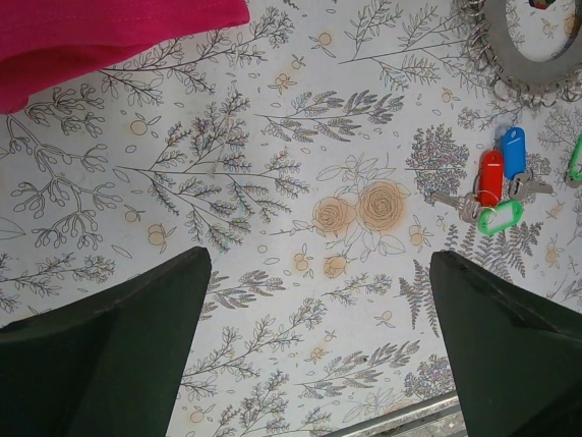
(1) If a left-to-right scan line sweeps across the photo, does it pass the gripper after or before the green-tagged key near (496, 218)?
Solution: Before.
(2) If the gripper moved left, as seen from its wrist camera, would that carry it toward the green-tagged key near (496, 218)?
Solution: No.
(3) To put the blue key near (514, 151) at the image centre by turning the camera, should the camera turn right or left?
Solution: Right.
